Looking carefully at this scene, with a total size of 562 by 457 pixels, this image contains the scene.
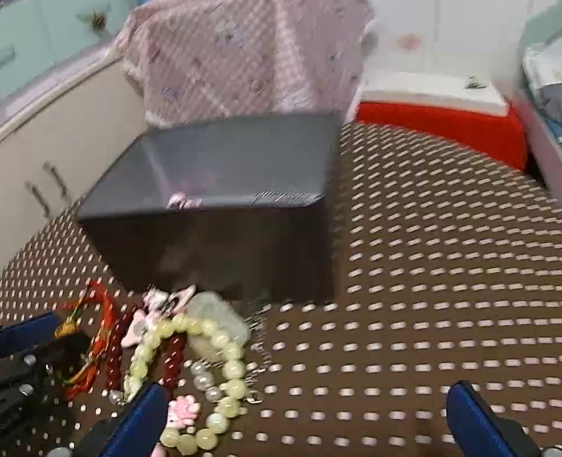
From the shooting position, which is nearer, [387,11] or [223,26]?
[223,26]

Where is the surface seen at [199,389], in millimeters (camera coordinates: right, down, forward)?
(-41, 77, 157)

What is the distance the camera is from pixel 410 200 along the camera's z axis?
0.233m

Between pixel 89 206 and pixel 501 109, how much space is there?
4.316 ft

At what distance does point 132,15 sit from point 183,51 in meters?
0.228

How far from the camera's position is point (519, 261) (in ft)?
0.585

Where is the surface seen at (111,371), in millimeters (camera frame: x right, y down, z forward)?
(-95, 74, 166)

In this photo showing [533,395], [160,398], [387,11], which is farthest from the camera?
[387,11]

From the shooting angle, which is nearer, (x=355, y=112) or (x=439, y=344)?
(x=439, y=344)

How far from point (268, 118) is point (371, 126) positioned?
5.63 inches

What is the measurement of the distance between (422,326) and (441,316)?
0.012 meters

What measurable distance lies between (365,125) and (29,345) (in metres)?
0.323

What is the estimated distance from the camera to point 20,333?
174 mm

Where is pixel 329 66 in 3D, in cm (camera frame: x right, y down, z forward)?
(14.5, -53.0, 105.2)

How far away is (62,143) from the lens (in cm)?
72.2

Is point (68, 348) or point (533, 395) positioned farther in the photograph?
point (68, 348)

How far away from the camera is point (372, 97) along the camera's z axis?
1224mm

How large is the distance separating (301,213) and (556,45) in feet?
5.129

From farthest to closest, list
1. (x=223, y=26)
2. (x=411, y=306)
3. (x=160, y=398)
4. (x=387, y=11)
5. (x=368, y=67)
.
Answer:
(x=368, y=67)
(x=387, y=11)
(x=223, y=26)
(x=411, y=306)
(x=160, y=398)

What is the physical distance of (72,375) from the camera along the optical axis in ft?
0.562

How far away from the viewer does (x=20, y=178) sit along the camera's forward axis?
0.621 m

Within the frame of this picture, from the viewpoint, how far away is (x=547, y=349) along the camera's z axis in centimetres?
13.5

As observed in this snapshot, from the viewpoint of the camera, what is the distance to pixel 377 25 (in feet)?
4.193
